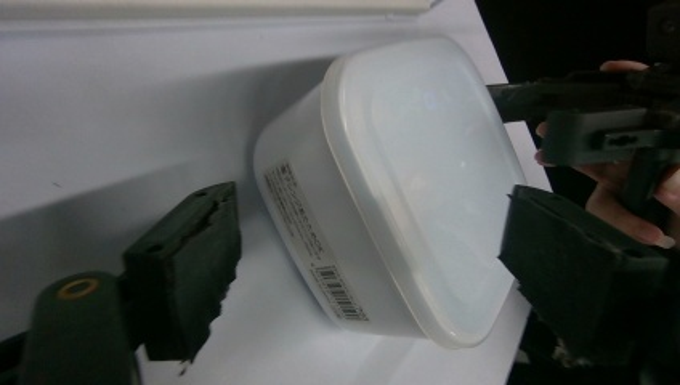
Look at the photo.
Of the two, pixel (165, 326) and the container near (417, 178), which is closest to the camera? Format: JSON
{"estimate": "pixel (165, 326)"}

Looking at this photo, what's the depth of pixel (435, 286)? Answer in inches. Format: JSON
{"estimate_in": 4.5}

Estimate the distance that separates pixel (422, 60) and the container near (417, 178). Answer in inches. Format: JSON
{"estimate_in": 2.2}

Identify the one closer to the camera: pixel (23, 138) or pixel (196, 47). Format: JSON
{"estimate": "pixel (23, 138)"}

